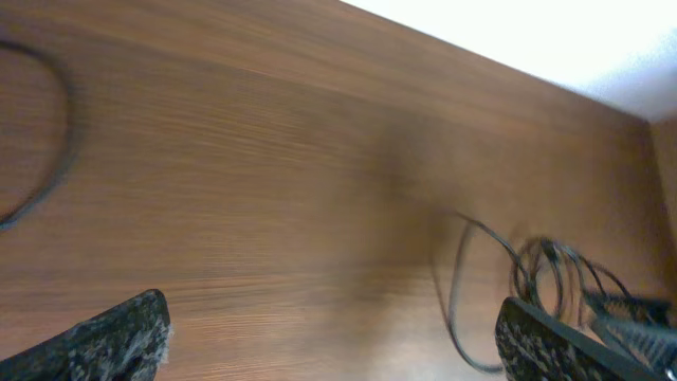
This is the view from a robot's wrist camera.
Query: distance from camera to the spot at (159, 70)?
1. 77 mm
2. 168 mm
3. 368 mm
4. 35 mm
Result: 3. 368 mm
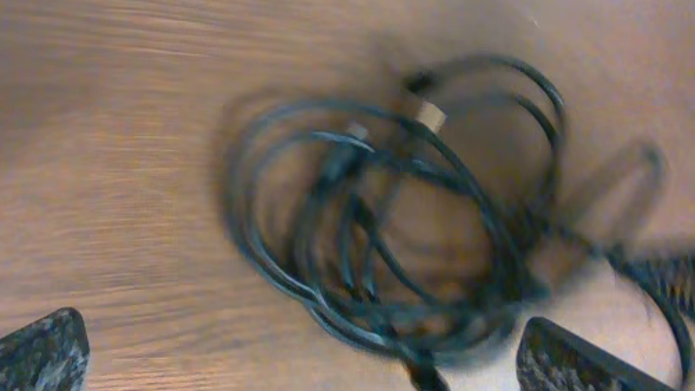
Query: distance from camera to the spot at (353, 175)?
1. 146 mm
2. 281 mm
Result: 2. 281 mm
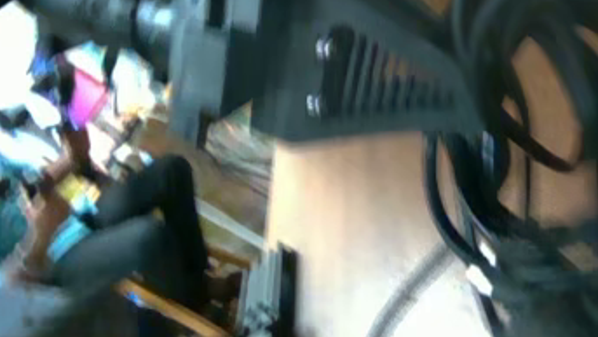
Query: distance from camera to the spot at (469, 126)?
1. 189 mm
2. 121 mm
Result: 1. 189 mm
